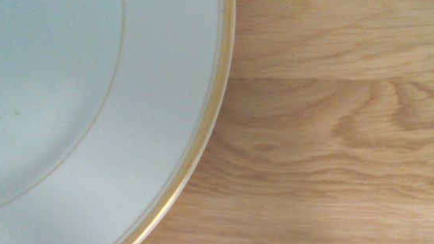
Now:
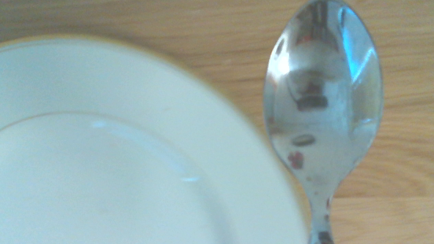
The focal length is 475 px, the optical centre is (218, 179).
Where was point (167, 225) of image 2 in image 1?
out of view
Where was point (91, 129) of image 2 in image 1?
out of view
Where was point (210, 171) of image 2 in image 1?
out of view
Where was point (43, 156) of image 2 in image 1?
out of view
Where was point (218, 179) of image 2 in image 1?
out of view
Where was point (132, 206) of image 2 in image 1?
out of view
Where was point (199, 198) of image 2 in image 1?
out of view
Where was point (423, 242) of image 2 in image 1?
[380, 27]
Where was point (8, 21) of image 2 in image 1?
out of view
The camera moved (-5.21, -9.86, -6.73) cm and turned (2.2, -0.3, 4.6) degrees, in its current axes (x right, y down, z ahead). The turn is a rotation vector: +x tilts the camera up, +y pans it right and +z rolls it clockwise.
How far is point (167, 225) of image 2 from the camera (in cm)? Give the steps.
Same point in image 1: out of view, so can't triangulate
Depth by eye ≈ 27.3 cm
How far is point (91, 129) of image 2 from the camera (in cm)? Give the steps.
Same point in image 1: out of view, so can't triangulate
Depth by eye ≈ 27.3 cm
